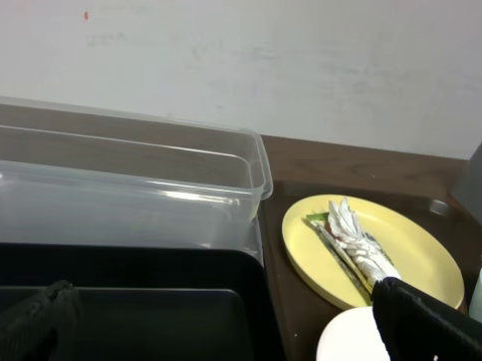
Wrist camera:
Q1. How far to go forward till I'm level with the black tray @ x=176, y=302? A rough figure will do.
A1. 0.13 m.

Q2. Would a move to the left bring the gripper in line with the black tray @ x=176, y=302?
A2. Yep.

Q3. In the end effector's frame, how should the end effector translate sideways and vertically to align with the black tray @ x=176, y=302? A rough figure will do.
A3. 0.04 m left; 0.14 m down.

